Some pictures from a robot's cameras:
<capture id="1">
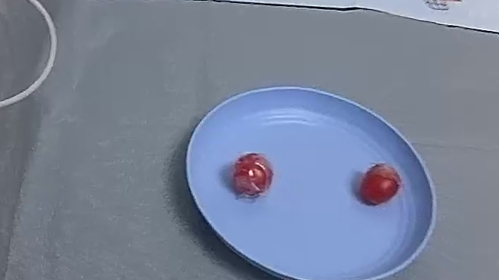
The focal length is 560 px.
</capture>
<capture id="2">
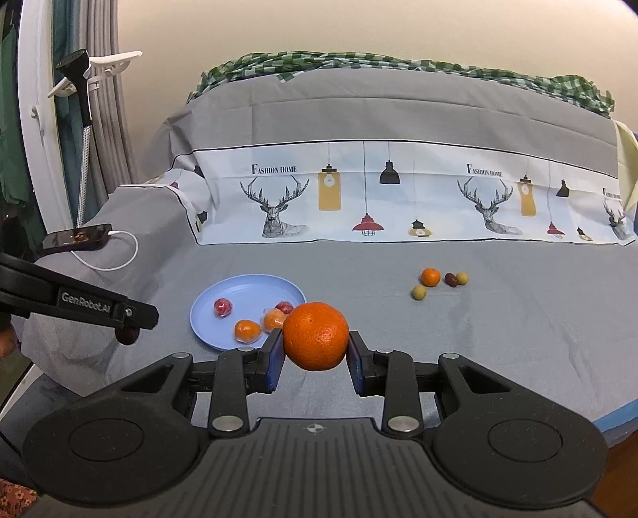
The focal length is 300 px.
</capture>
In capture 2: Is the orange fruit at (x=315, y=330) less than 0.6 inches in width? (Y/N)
N
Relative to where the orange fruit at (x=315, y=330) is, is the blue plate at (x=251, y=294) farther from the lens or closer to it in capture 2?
farther
